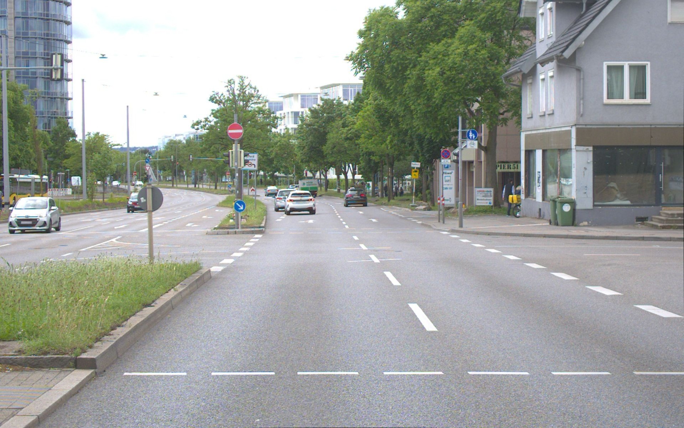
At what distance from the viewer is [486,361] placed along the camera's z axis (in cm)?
1088

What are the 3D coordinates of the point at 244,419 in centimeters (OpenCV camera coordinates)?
(-63, 139, 815)

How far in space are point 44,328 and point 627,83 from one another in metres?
35.9

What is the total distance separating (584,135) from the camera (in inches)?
1721

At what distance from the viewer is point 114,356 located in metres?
10.3

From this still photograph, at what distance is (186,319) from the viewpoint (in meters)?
14.0

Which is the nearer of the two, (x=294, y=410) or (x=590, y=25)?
(x=294, y=410)

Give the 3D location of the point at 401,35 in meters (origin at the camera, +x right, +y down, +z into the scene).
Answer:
(3.07, -8.58, 60.47)

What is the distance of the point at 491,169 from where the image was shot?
257 feet

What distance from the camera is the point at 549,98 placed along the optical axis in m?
51.0

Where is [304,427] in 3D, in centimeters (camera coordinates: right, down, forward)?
(-23, 139, 787)

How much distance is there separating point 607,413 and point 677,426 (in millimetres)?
557

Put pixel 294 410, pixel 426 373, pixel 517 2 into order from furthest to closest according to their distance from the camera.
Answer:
pixel 517 2 → pixel 426 373 → pixel 294 410

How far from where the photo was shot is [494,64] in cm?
5784

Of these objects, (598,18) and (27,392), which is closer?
(27,392)

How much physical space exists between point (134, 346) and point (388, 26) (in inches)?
2040

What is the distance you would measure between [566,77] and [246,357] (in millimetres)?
37879

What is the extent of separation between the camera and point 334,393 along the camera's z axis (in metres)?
9.13

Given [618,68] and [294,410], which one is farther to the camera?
[618,68]

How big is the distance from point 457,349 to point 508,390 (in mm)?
2320

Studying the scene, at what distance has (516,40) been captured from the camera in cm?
5951

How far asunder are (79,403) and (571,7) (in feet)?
134

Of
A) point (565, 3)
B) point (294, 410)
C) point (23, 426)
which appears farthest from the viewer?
point (565, 3)
